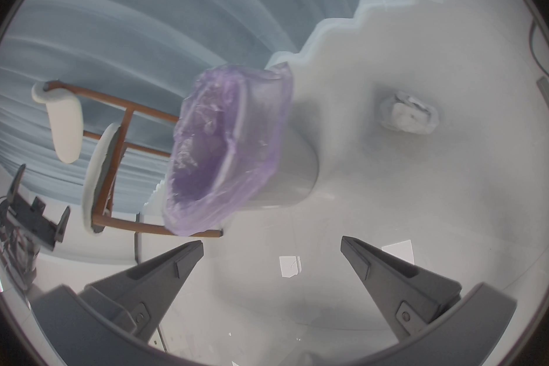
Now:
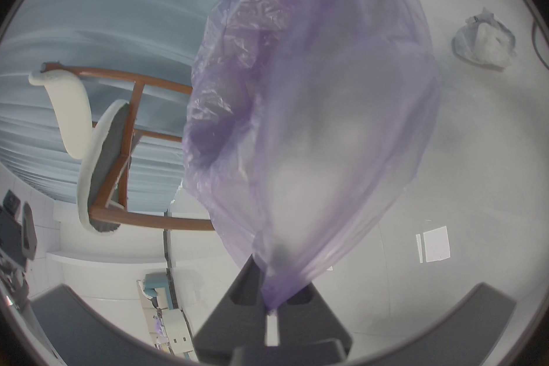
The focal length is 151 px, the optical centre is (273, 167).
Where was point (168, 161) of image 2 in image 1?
[147, 168]
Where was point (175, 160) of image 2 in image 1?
[153, 168]
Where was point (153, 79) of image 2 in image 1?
[140, 106]
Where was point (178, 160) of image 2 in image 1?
[155, 168]
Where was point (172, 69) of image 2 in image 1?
[156, 95]
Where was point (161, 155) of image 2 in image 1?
[141, 163]
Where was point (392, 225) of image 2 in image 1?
[302, 241]
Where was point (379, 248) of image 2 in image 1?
[294, 256]
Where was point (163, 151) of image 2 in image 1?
[142, 160]
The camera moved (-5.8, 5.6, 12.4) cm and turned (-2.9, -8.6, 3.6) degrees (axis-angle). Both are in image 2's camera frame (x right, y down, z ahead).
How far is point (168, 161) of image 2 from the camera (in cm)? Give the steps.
Same point in image 1: (147, 168)
Lens distortion: too large to triangulate
Estimated depth ≈ 93.9 cm
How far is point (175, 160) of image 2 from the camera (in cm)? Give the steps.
Same point in image 1: (153, 168)
Lens distortion: too large to triangulate
Estimated depth ≈ 93.5 cm
